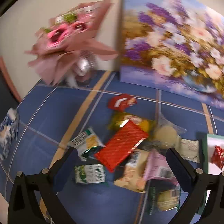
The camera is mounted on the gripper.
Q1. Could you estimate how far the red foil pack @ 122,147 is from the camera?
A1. Depth: 220 millimetres.

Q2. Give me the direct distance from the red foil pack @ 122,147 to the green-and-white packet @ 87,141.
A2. The distance is about 81 millimetres.

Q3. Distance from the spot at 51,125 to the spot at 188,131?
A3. Approximately 429 millimetres.

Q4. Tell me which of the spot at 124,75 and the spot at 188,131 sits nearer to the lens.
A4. The spot at 188,131, by the look of it.

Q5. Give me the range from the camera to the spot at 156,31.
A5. Around 243 millimetres.

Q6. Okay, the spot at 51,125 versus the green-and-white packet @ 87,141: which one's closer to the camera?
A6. The green-and-white packet @ 87,141 is closer to the camera.

